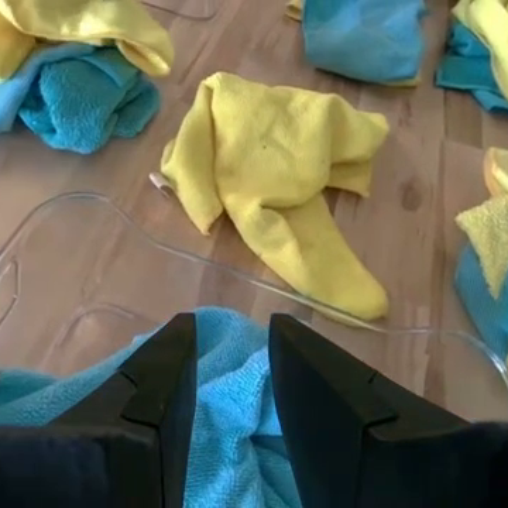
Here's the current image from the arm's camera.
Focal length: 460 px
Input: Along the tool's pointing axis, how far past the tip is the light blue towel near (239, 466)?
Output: It's 8.7 centimetres.
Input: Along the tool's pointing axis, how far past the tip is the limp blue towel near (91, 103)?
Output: It's 28.6 centimetres.
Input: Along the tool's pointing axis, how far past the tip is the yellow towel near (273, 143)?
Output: It's 29.5 centimetres.
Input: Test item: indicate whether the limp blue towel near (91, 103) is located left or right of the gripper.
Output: The answer is left.
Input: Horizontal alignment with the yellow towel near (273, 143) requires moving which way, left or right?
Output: Easy: right.
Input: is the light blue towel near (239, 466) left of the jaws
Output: no
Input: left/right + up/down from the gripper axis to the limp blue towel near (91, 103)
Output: The sideways and vertical offset from the gripper's axis to the limp blue towel near (91, 103) is 9.5 centimetres to the left and 4.7 centimetres up.
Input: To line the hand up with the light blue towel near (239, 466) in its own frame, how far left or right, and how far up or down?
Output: It's 1.1 centimetres to the right and 12.5 centimetres down.
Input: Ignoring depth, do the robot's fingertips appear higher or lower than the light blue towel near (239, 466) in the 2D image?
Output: The robot's fingertips are higher in the 2D image.
